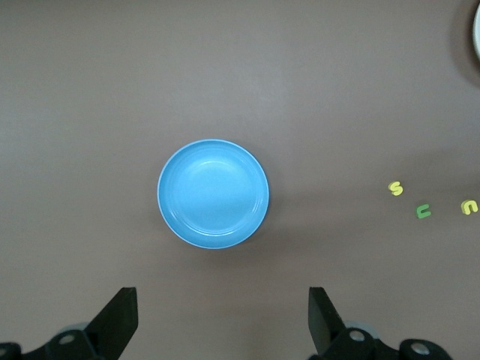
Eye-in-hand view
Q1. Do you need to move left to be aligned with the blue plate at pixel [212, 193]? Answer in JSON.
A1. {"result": true}

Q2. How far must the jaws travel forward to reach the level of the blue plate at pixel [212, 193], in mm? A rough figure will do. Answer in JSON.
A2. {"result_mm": 371}

